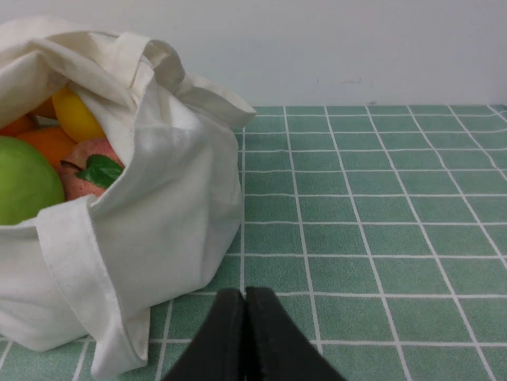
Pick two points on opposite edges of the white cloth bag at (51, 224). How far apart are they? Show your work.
Actual size ≈ 21.3 cm
Endpoints: (27, 347), (91, 29)
Apparent size = √((91 - 27)² + (347 - 29)²) = 324 px
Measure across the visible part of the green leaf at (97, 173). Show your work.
Actual size ≈ 2.2 cm
Endpoints: (91, 182), (110, 159)
Apparent size = √((110 - 91)² + (182 - 159)²) = 30 px
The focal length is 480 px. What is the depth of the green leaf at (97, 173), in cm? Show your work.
Distance from the camera = focal length × actual size / apparent size = 480 × 2.2 / 30 = 35.2 cm
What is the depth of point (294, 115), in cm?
56.9
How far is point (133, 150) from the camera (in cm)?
24.2
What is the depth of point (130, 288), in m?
0.268
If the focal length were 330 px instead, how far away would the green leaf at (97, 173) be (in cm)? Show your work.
Distance from the camera = focal length × actual size / apparent size = 330 × 2.2 / 30 = 24.2 cm
